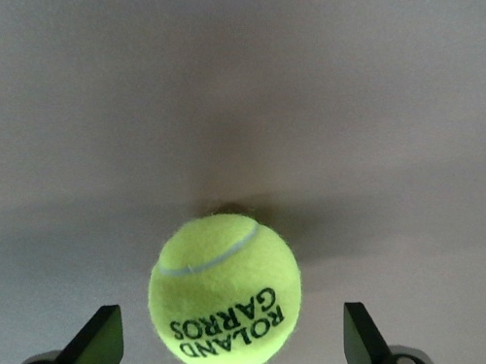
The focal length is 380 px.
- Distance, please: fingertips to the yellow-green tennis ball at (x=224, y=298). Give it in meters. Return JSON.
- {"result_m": 0.034}
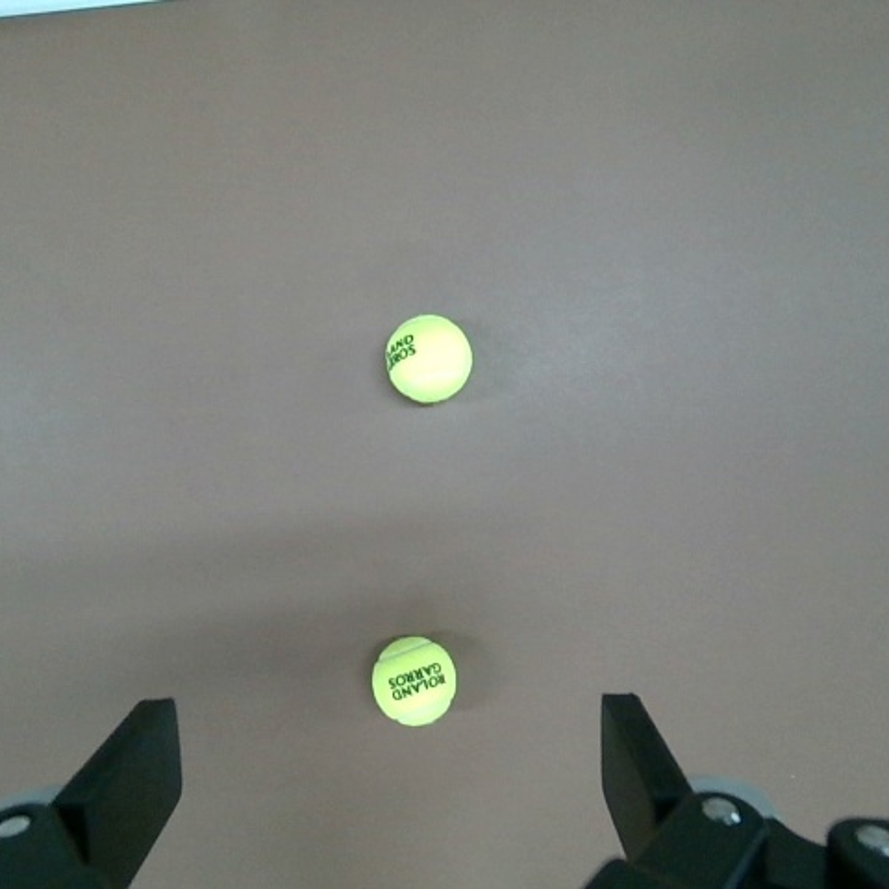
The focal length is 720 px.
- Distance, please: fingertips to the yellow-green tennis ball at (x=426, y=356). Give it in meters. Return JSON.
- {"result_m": 0.394}
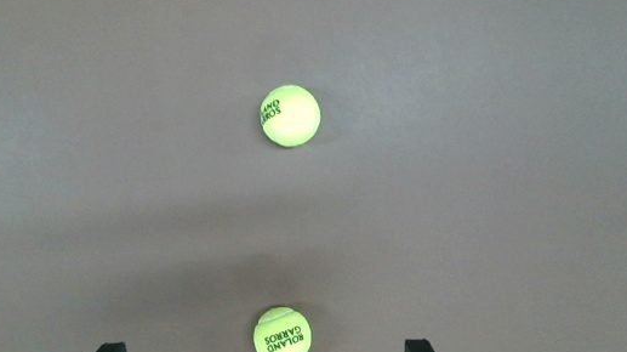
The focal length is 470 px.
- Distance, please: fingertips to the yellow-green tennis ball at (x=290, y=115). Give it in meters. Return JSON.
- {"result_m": 0.360}
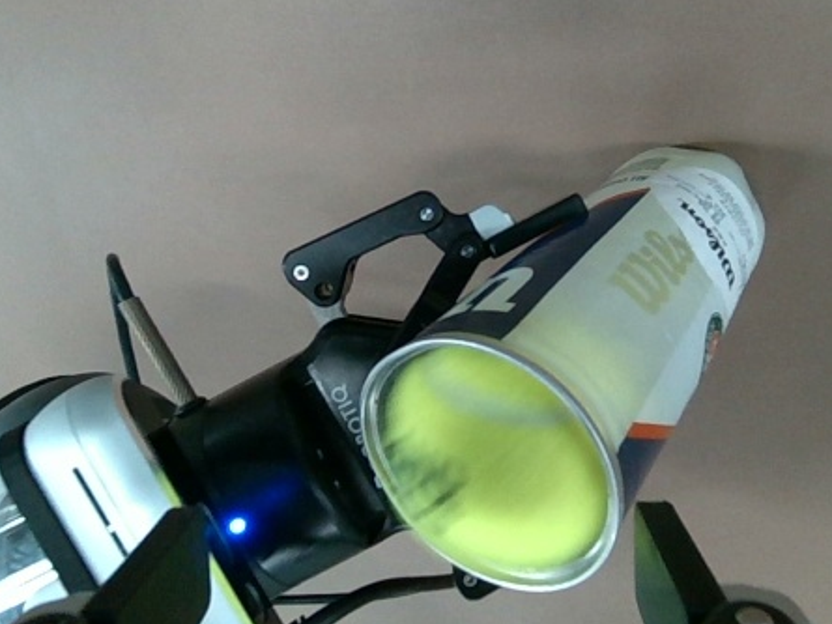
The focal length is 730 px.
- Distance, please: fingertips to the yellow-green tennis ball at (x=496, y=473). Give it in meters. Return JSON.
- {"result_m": 0.039}
